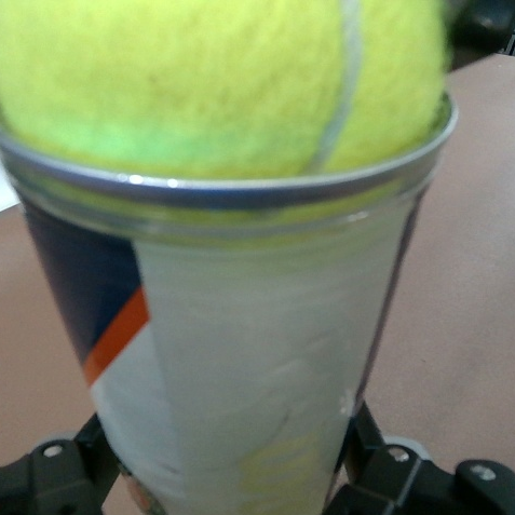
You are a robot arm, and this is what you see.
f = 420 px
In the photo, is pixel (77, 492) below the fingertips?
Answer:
Yes.
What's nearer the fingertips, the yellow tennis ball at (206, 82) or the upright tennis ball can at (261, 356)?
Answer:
The upright tennis ball can.
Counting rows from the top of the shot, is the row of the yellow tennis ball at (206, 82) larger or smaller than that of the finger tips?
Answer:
Smaller.
